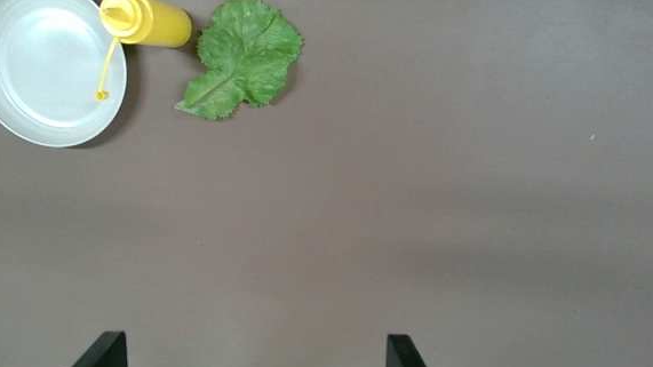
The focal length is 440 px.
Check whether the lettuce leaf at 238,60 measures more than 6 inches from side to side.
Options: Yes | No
No

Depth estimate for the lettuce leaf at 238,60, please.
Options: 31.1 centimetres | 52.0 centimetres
52.0 centimetres

